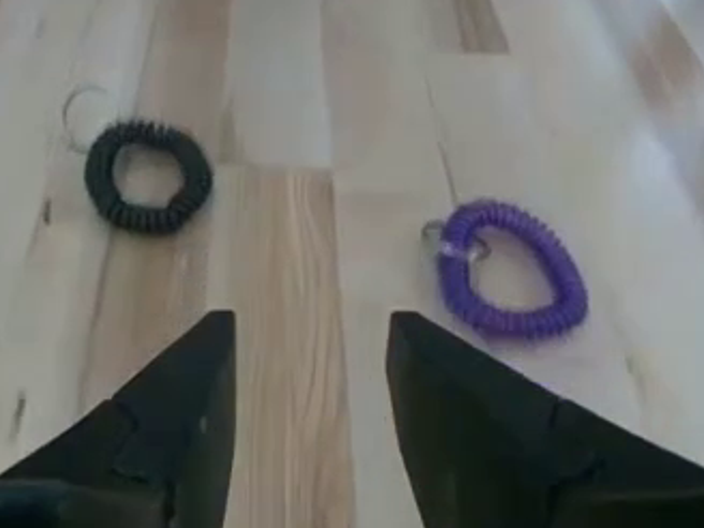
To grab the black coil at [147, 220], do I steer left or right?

Left.

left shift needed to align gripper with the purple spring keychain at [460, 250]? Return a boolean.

False

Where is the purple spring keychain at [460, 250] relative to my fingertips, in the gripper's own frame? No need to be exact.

6 cm right, then 3 cm down, then 12 cm forward.

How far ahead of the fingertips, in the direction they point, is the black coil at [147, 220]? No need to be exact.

13 cm.

